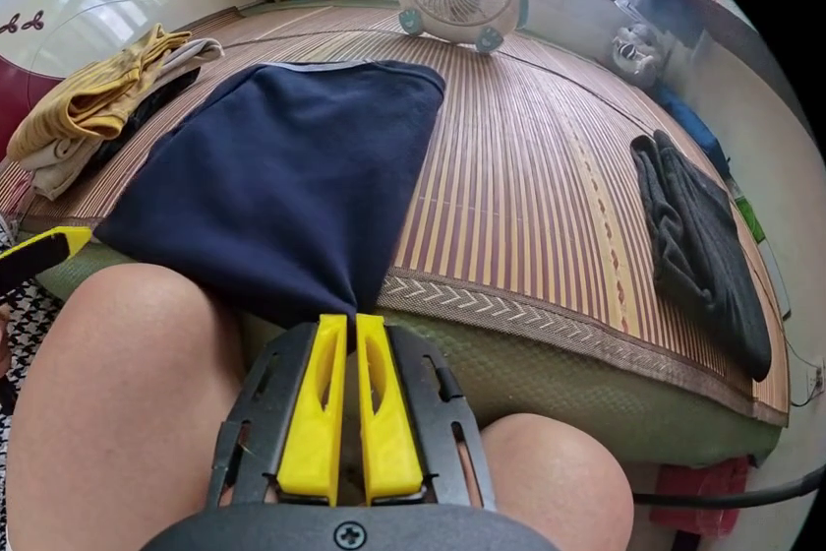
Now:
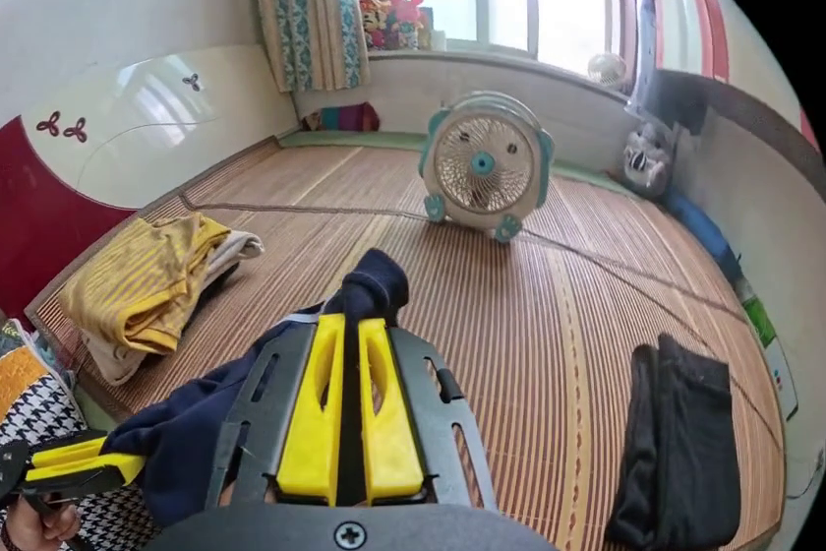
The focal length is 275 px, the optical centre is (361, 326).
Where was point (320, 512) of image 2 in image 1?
on the gripper
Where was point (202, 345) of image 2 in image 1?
[151, 133]
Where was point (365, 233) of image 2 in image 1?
[332, 40]
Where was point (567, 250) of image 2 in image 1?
[556, 75]
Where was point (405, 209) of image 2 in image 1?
[378, 28]
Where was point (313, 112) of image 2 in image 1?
out of view
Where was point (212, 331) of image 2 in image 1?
[163, 120]
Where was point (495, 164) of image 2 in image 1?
out of view
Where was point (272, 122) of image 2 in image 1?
out of view
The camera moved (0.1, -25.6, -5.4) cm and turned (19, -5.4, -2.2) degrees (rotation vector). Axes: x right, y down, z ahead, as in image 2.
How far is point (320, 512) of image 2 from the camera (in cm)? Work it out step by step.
Same point in image 1: it moves with the camera, so can't triangulate
Depth ≈ 4.9 cm
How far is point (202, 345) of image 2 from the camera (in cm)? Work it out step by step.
Same point in image 1: (151, 133)
Lens distortion: too large to triangulate
Depth ≈ 49.9 cm
